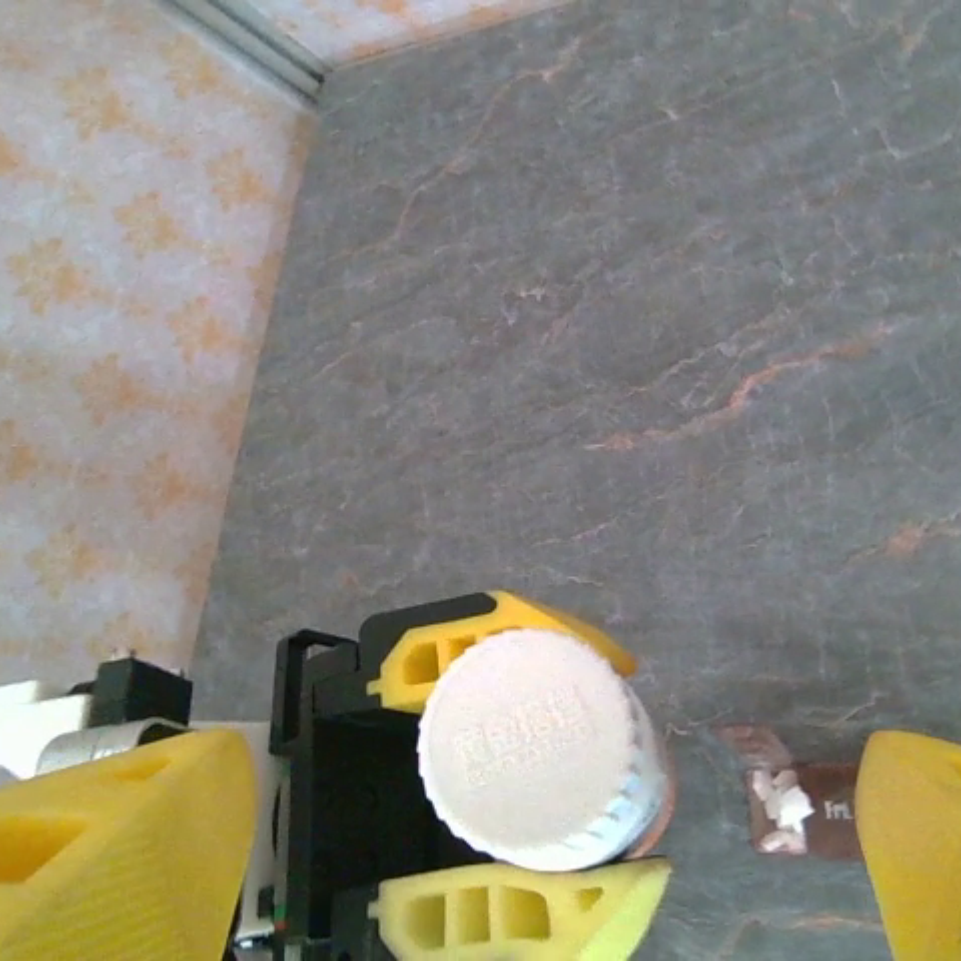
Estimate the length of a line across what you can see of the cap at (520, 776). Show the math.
True size: about 4.0 cm
Endpoints: (460, 837), (620, 677)
Size in the image = sqrt((620 - 460)^2 + (837 - 677)^2) = 226 px
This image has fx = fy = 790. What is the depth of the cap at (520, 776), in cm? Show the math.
Depth = focal length * true size / size in the image = 790 * 4.0 / 226 = 14.0 cm
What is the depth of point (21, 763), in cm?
16.5
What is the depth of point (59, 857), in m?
0.063
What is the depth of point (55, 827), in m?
0.070
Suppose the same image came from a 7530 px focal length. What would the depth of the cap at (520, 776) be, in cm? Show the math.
Depth = focal length * true size / size in the image = 7530 * 4.0 / 226 = 133.3 cm
